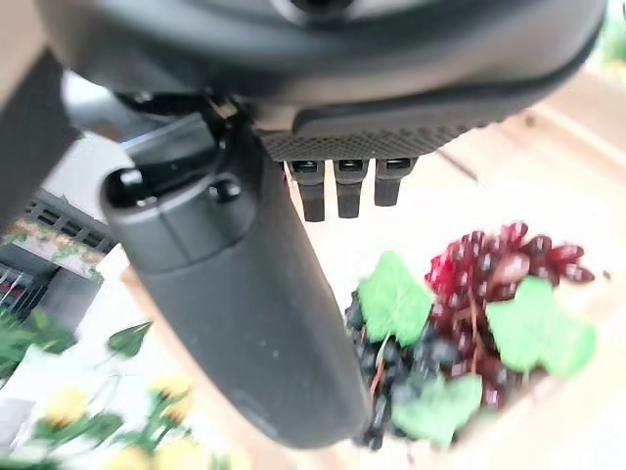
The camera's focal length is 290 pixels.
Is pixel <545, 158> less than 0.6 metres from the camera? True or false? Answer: True
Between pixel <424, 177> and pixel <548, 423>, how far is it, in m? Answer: About 0.223 metres
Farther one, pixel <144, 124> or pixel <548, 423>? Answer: Pixel <548, 423>
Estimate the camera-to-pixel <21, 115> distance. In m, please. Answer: About 0.071 metres
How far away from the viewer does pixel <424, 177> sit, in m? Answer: About 0.304 metres
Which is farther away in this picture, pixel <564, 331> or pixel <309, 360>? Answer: Pixel <564, 331>
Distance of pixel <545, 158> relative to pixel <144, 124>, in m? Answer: About 0.324 metres
